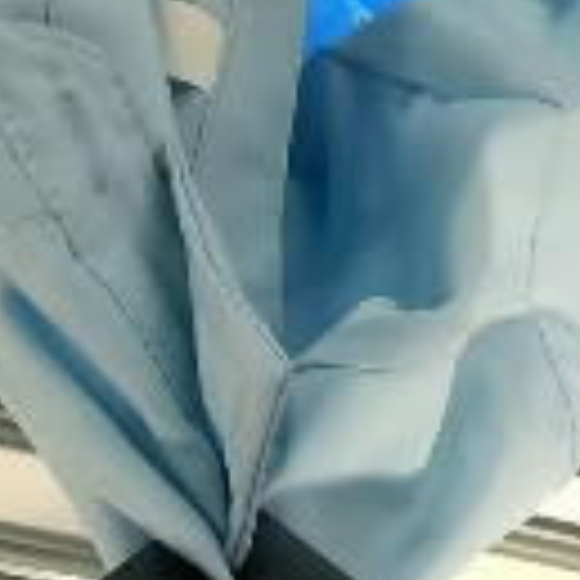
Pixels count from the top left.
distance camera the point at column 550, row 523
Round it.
18 inches
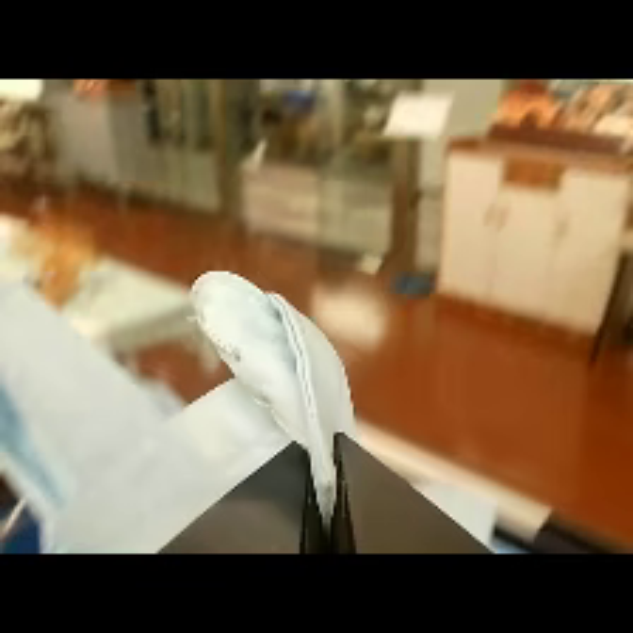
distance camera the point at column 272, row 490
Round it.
5 inches
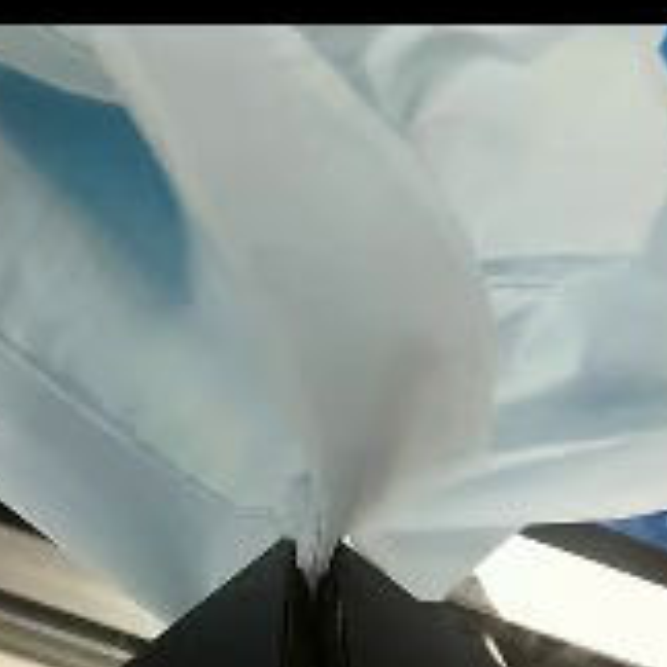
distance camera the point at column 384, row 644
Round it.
5 inches
